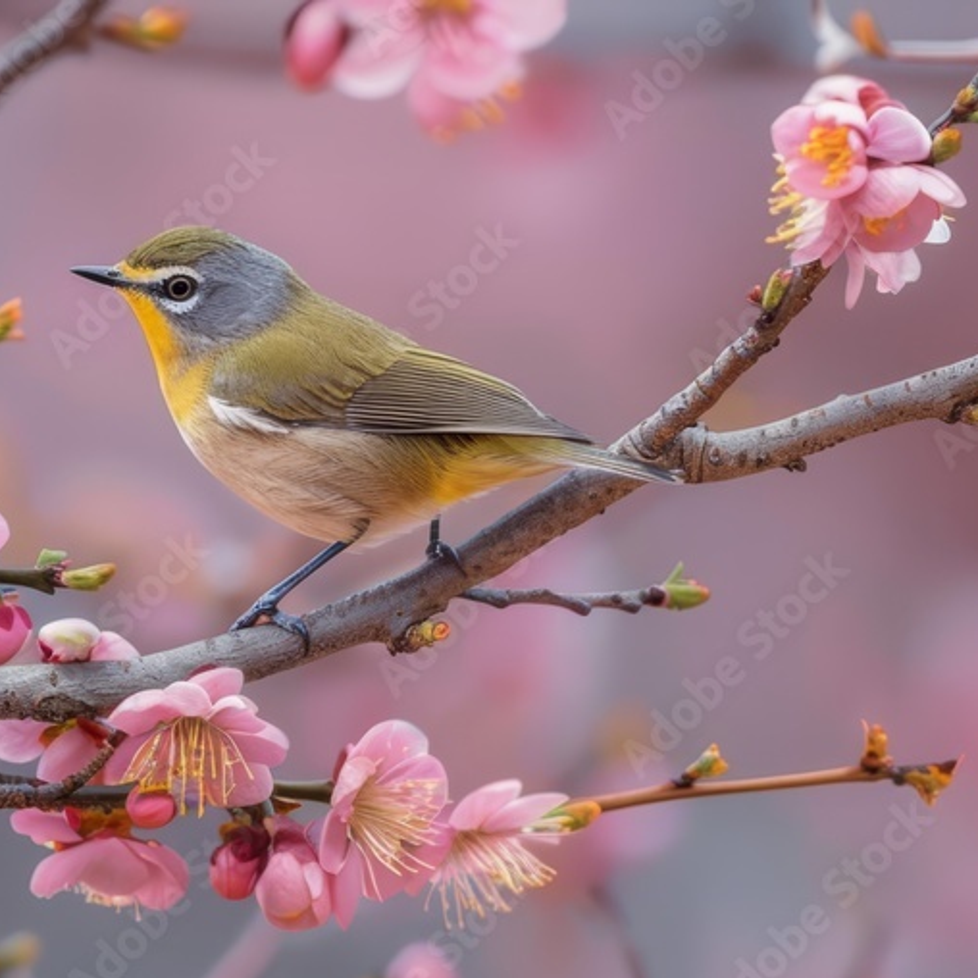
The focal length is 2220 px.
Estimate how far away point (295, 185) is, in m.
0.626
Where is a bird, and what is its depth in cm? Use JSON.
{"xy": [328, 405], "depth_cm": 45.1}
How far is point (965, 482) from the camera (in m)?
0.584
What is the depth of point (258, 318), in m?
0.463
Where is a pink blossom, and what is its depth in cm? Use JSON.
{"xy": [859, 183], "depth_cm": 33.0}
